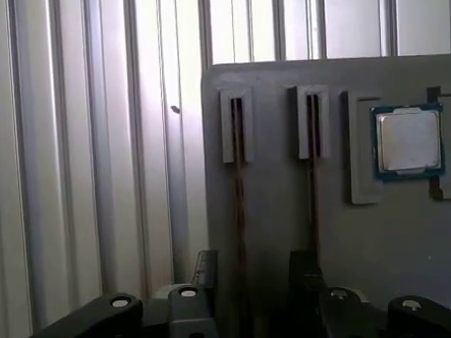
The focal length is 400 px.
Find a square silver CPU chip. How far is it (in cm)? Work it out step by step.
Location: (407, 136)
Edge pixels: (406, 105), (410, 178)
Apparent span = √((410 − 406)² + (178 − 105)²) = 73 px
True span ≈ 3.7 cm
Depth = focal length × true span ÷ apparent span = 400 × 3.7 ÷ 73 = 20.3 cm
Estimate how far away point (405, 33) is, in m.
0.217
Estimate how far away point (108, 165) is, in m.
0.218
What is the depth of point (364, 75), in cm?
20.9
